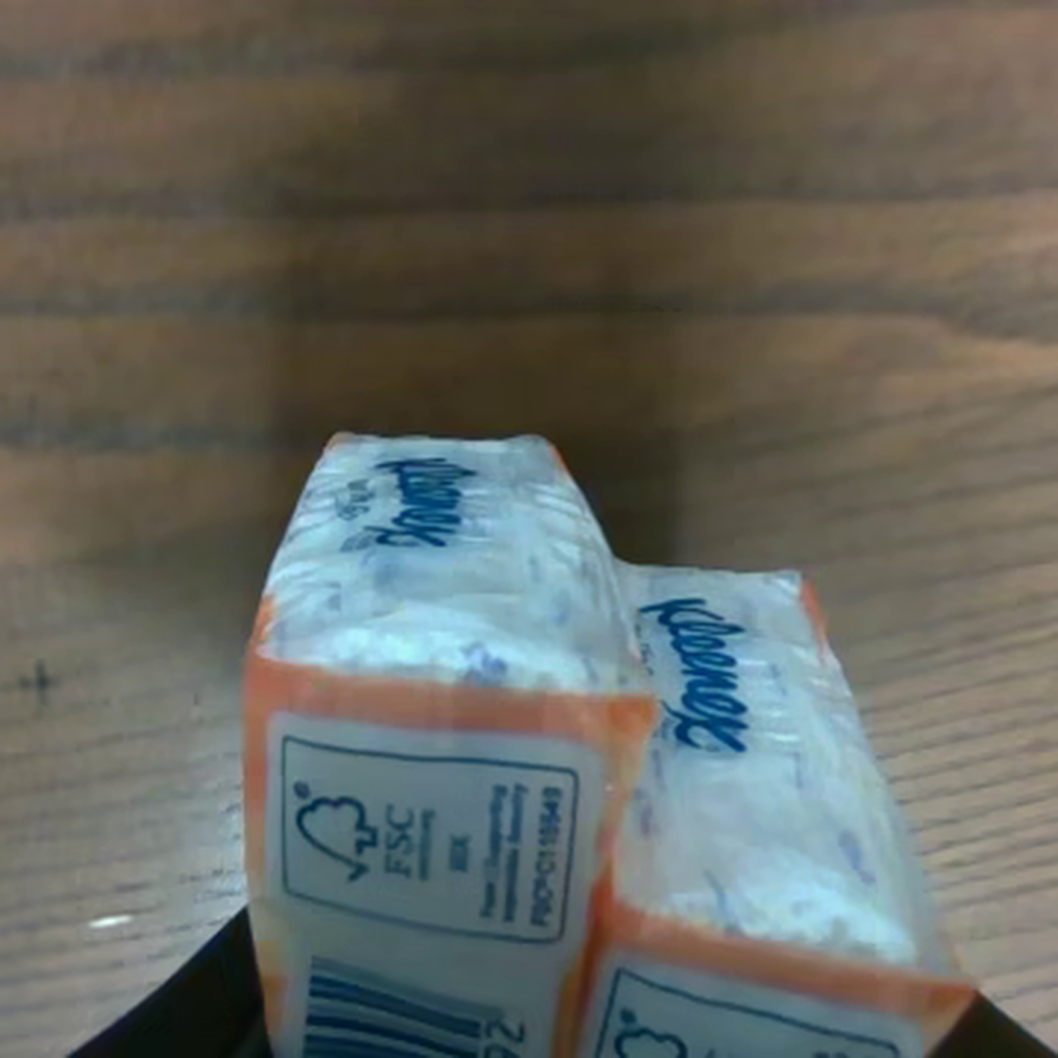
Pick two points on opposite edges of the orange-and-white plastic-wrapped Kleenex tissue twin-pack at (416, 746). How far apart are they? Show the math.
True size ≈ 2.5 cm
Endpoints: (245, 746), (645, 746)
Size in the image = 645 − 245 = 400 px
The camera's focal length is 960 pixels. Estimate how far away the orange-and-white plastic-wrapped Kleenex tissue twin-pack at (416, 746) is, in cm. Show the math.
Distance = focal length × true size / size in the image = 960 × 2.5 / 400 = 6.0 cm
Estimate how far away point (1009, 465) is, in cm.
13.3
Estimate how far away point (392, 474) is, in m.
0.081
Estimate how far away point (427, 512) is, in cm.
7.5
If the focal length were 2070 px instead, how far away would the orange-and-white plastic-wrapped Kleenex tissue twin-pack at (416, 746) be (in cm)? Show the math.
Distance = focal length × true size / size in the image = 2070 × 2.5 / 400 = 12.9 cm
